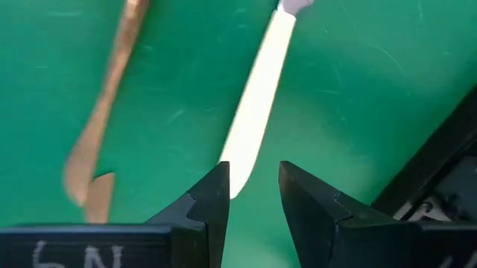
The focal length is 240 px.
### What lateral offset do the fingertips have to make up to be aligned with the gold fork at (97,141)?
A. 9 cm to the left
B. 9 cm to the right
A. 9 cm to the left

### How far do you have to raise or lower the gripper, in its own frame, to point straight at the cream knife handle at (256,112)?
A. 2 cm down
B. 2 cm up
B. 2 cm up

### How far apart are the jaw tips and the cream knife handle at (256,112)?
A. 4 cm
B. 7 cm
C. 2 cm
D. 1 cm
A. 4 cm

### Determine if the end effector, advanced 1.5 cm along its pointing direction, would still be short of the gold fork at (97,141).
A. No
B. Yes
B. Yes

